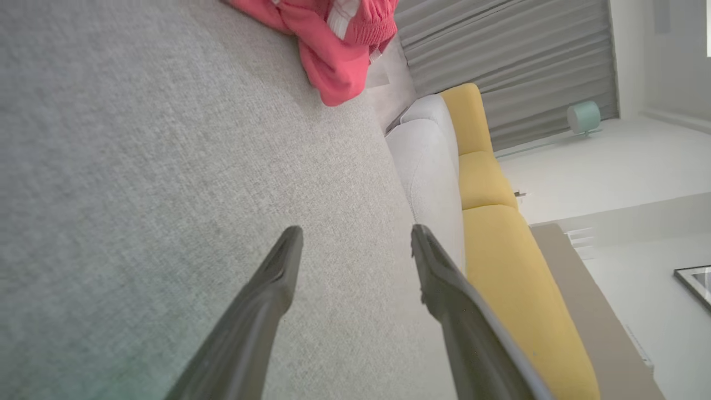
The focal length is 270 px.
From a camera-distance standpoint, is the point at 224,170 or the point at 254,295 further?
the point at 224,170

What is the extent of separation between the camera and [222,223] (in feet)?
0.41

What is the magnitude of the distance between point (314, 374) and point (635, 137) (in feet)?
11.66

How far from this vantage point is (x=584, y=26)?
270.3 cm

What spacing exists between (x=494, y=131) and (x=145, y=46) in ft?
12.76

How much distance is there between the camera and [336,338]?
17.5 centimetres

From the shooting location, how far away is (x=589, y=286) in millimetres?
1232

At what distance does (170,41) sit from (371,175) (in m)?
0.20

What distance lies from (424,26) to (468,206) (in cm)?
252.1

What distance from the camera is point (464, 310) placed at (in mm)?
70

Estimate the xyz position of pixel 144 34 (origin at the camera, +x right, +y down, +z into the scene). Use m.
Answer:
(-0.088, -0.074, 0.108)

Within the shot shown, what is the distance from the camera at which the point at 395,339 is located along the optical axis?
0.799 ft

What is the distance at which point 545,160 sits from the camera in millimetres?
2708

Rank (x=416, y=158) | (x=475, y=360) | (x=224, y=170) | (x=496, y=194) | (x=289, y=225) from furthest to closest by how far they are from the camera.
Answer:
(x=496, y=194), (x=416, y=158), (x=289, y=225), (x=224, y=170), (x=475, y=360)

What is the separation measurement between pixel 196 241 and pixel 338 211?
0.11 meters

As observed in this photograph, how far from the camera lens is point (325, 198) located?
19.5 centimetres

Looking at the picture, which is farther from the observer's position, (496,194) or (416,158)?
(496,194)

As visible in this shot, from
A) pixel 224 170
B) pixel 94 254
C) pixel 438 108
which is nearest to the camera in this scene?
pixel 94 254

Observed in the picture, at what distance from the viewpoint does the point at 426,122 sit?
4.706 ft

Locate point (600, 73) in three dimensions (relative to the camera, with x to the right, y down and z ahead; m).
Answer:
(2.677, -1.525, 2.842)

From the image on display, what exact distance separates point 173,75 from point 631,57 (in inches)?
164.60

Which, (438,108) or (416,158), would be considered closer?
(416,158)

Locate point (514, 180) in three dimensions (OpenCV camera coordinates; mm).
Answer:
(1485, -300, 2537)
